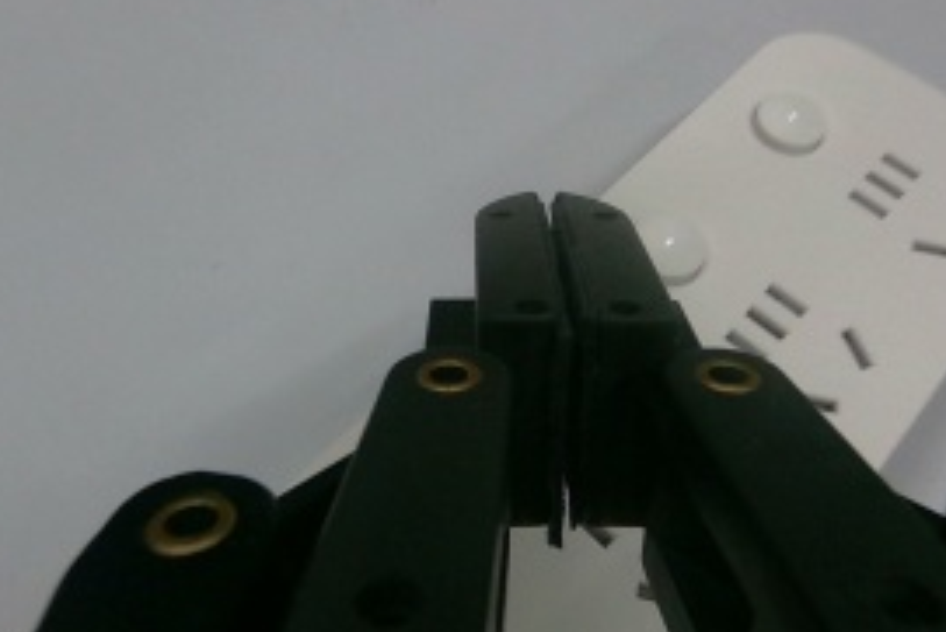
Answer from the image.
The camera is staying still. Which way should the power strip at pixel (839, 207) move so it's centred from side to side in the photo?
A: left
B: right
A
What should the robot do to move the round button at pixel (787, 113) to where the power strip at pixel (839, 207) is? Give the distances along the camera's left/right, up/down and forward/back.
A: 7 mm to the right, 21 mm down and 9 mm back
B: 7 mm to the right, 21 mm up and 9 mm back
A
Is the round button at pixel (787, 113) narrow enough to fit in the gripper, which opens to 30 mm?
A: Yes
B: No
A
